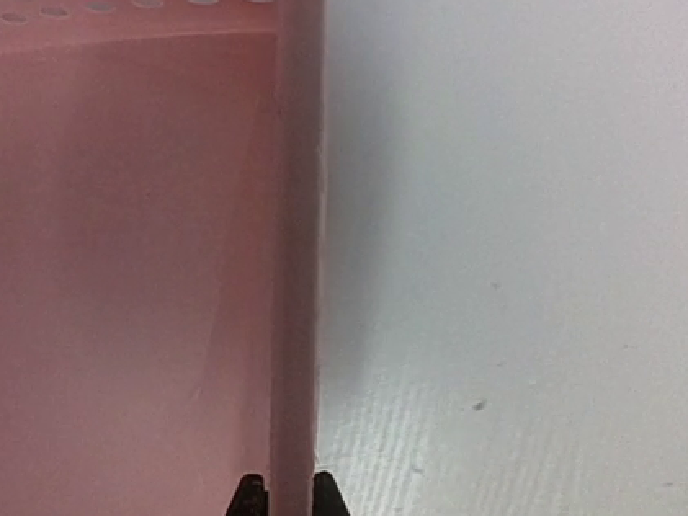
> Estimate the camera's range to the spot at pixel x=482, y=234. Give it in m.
0.190 meters
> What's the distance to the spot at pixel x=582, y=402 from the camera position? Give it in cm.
19.6 centimeters
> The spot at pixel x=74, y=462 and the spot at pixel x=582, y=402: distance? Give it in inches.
7.0 inches
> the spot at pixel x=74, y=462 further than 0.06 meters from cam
Yes
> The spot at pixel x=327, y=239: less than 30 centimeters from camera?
Yes
